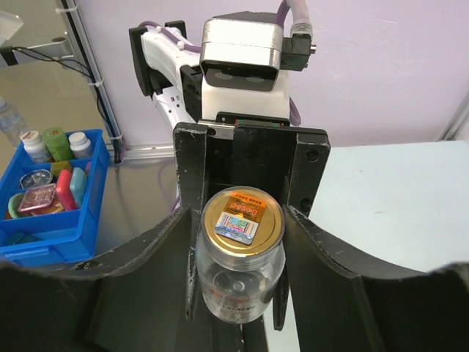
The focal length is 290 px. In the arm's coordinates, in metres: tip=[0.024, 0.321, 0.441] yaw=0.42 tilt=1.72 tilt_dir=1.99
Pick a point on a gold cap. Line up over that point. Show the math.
Gold cap: pixel (269, 232)
Spot straight below the gripper: (235, 210)
Offset right in the image: about 0.016 m
Offset up in the image: about -0.015 m
Image right, in the arm's axes = (cos(yaw), sin(yaw)) = (cos(0.42), sin(0.42)) = (0.913, 0.408)
Image up, in the arm's axes = (-sin(yaw), cos(yaw)) = (-0.408, 0.913)
Move = offset right * image right + offset up * image up = 0.016 * (0.913, 0.408) + (-0.015) * (-0.408, 0.913) = (0.021, -0.007) m
Target = tip + move = (0.024, 0.321) + (0.021, -0.007) = (0.045, 0.314) m
Length of the move = sqrt(0.021^2 + (-0.007)^2) = 0.022 m
Lined up before moving (within 0.02 m)? 0.022 >= 0.02, so no
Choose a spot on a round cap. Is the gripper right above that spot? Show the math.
Round cap: pixel (243, 223)
Spot straight below the gripper: (235, 210)
Offset right in the image: about 0.004 m
Offset up in the image: about -0.011 m
Image right, in the arm's axes = (cos(yaw), sin(yaw)) = (cos(0.42), sin(0.42)) = (0.913, 0.408)
Image up, in the arm's axes = (-sin(yaw), cos(yaw)) = (-0.408, 0.913)
Move = offset right * image right + offset up * image up = 0.004 * (0.913, 0.408) + (-0.011) * (-0.408, 0.913) = (0.008, -0.008) m
Target = tip + move = (0.024, 0.321) + (0.008, -0.008) = (0.032, 0.313) m
Length of the move = sqrt(0.008^2 + (-0.008)^2) = 0.011 m
Lined up (within 0.02 m)? 0.011 < 0.02, so yes
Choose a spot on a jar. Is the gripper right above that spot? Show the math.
Jar: pixel (239, 254)
Spot straight below the gripper: (235, 210)
Offset right in the image: about 0.002 m
Offset up in the image: about -0.026 m
Image right, in the arm's axes = (cos(yaw), sin(yaw)) = (cos(0.42), sin(0.42)) = (0.913, 0.408)
Image up, in the arm's axes = (-sin(yaw), cos(yaw)) = (-0.408, 0.913)
Move = offset right * image right + offset up * image up = 0.002 * (0.913, 0.408) + (-0.026) * (-0.408, 0.913) = (0.012, -0.023) m
Target = tip + move = (0.024, 0.321) + (0.012, -0.023) = (0.036, 0.298) m
Length of the move = sqrt(0.012^2 + (-0.023)^2) = 0.026 m
Lined up (within 0.02 m)? 0.026 >= 0.02, so no
